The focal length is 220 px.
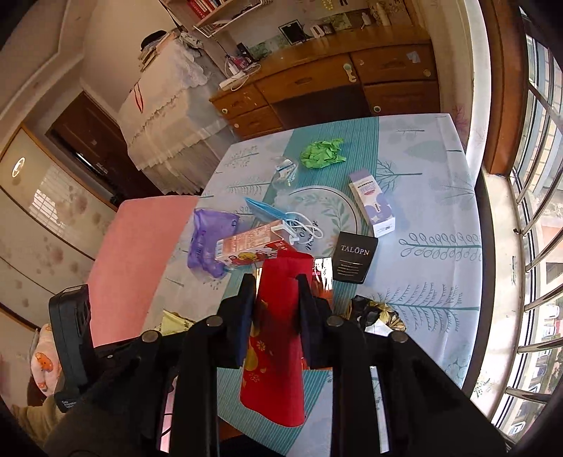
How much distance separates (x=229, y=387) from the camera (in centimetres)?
27.0

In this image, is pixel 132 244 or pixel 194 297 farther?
pixel 132 244

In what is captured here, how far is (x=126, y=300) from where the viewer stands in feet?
2.711

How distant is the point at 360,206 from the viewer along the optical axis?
321 millimetres

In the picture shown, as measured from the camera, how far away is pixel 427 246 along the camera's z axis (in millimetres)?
242

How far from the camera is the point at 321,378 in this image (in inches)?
8.80

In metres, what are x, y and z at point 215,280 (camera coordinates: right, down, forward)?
(-0.119, 0.119, 0.410)

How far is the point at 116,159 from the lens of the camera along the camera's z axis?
2.497 meters

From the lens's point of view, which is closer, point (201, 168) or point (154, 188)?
point (201, 168)

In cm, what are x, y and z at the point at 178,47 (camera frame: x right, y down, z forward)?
(-60.1, -107.9, 91.7)

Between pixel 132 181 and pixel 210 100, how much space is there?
2308mm

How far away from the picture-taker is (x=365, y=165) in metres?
0.368

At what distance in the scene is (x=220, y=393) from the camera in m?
0.269

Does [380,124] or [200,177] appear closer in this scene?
[380,124]

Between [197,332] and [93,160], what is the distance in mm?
3397

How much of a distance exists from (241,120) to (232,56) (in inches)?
19.33

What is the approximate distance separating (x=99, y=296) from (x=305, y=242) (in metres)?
1.525
